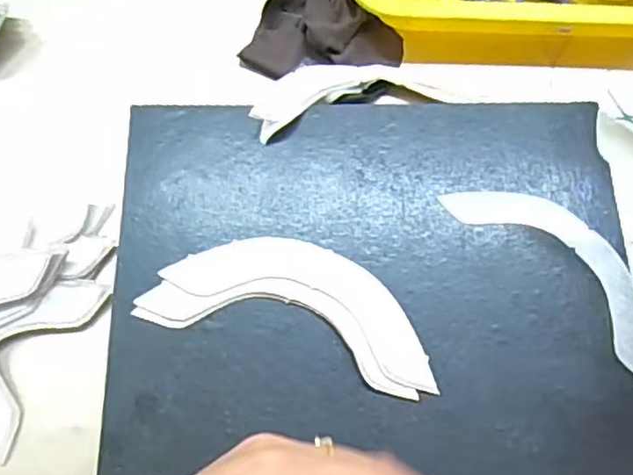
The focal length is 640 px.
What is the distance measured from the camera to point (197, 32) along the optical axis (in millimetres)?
444

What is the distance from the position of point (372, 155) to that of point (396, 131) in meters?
0.02

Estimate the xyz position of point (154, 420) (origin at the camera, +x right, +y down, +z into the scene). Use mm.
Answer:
(-90, 101, 355)

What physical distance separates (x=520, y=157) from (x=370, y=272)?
12.0 centimetres

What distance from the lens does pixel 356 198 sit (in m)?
0.39

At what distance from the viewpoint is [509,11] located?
438 mm

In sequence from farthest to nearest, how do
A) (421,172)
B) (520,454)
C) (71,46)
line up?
(71,46) → (421,172) → (520,454)

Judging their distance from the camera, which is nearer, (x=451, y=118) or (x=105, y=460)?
(x=105, y=460)

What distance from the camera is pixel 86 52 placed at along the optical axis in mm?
449

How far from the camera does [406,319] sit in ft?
1.19

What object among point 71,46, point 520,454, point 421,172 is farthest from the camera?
point 71,46

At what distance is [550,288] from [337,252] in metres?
0.13

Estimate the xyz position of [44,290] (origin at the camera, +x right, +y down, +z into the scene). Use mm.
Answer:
(-161, 31, 381)

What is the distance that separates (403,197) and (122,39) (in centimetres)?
22.9

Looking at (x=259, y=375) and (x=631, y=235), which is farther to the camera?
(x=631, y=235)

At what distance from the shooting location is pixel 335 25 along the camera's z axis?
0.42 m

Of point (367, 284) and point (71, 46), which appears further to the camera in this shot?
point (71, 46)

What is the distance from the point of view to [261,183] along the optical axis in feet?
1.29

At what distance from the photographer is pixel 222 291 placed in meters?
0.37

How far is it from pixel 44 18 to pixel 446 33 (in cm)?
28.2

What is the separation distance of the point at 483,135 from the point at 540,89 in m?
0.06

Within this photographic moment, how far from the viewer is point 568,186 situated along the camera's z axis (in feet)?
1.26

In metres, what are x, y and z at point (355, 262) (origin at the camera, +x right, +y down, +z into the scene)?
(0.023, 0.015, 0.376)
